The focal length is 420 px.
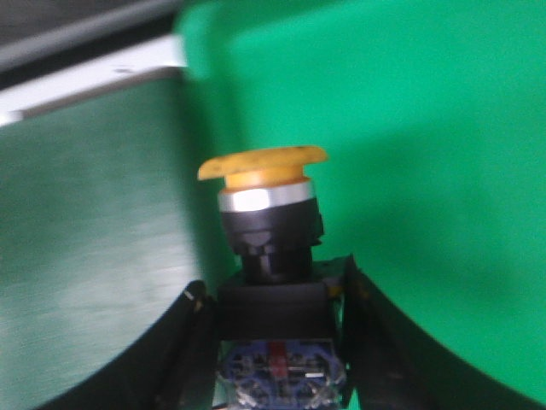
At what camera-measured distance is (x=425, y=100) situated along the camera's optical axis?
0.820ft

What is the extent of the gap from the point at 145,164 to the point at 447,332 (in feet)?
0.62

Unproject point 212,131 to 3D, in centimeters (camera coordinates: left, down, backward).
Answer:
(3.0, -3.3, -21.8)

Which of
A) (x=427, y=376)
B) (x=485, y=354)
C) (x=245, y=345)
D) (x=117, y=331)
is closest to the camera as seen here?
(x=427, y=376)

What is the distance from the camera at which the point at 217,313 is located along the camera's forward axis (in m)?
0.10

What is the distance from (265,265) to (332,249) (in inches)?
5.91

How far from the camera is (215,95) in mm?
232

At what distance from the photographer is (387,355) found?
0.258 ft

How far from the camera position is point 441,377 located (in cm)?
6.9

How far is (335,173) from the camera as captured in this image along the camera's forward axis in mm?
253

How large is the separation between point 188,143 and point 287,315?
0.383 feet

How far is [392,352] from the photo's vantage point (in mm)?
77

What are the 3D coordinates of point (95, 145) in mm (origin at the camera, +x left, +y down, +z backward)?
(81, -23, -196)

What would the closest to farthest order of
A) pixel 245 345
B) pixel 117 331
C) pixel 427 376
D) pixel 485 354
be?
pixel 427 376
pixel 245 345
pixel 117 331
pixel 485 354

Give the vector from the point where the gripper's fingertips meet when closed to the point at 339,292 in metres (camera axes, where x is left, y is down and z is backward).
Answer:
(-0.014, -0.008, 0.014)

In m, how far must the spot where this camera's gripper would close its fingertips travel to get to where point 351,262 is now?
0.02

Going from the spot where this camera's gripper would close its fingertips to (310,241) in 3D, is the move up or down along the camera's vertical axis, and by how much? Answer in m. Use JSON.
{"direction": "up", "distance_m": 0.020}

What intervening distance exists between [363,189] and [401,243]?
0.04m

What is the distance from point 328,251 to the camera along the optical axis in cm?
24.9

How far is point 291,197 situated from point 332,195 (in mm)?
151

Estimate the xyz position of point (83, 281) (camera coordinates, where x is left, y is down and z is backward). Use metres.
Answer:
(0.085, 0.039, -0.193)

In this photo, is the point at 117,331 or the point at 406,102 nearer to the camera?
the point at 117,331

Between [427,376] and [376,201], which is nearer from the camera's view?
[427,376]

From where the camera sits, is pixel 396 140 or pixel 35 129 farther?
pixel 396 140

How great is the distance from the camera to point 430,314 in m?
0.24

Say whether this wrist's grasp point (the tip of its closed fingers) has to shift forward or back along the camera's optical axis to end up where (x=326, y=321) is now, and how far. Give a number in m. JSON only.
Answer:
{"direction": "back", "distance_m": 0.021}

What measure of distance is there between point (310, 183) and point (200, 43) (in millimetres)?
156
